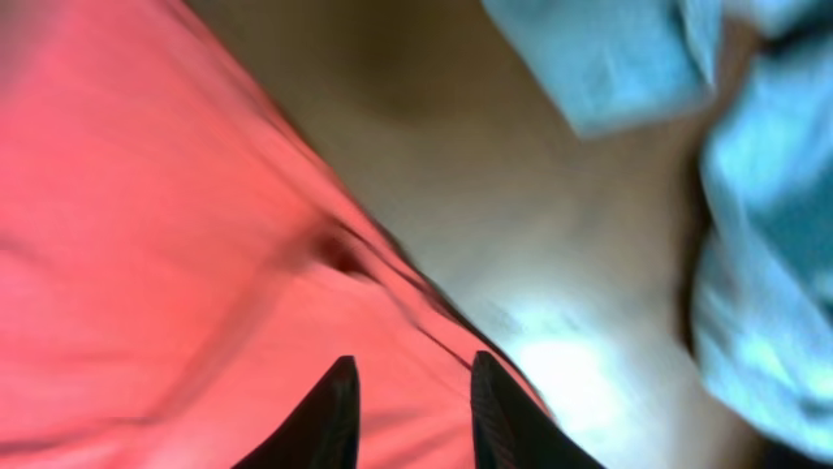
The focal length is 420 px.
From where the fingers are now, what move reaches the light-blue cloth garment at (764,274)? Give all three directions. Answer: 4.4in to the right, 0.2in up, 1.7in forward
